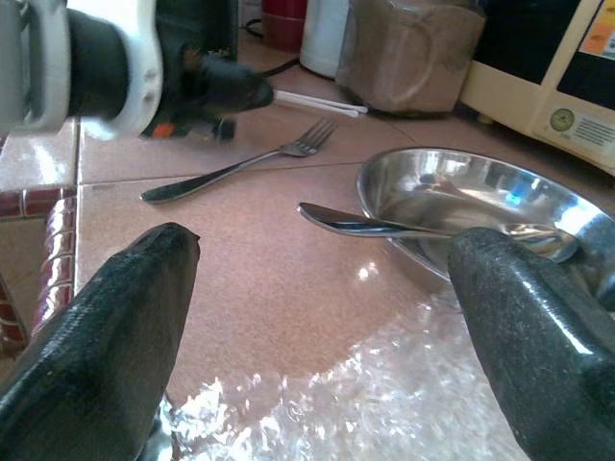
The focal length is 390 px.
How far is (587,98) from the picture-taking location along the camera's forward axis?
1.038 feet

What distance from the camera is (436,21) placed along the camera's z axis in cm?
35.2

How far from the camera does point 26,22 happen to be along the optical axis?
0.456 ft

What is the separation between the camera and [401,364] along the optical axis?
0.155 meters

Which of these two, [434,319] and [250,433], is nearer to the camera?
[250,433]

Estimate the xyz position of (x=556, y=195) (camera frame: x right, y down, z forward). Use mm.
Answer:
(162, -19, 245)

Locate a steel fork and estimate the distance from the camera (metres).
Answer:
(241, 167), 0.283 metres

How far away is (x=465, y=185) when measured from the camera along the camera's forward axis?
27.2 centimetres

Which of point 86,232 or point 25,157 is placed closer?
point 86,232

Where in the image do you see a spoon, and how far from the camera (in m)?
[404, 229], 0.191 m

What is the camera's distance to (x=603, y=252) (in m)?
0.214

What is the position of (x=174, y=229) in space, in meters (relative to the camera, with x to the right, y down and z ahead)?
(-0.032, 0.001, 0.091)

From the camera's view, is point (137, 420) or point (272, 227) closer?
point (137, 420)

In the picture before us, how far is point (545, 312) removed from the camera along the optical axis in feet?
0.207

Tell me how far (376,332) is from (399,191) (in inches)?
4.71

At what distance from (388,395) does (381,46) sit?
335mm

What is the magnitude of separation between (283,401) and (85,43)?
6.25 inches

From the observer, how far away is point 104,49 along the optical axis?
15.8 centimetres

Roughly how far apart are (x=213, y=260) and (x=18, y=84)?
0.109 meters
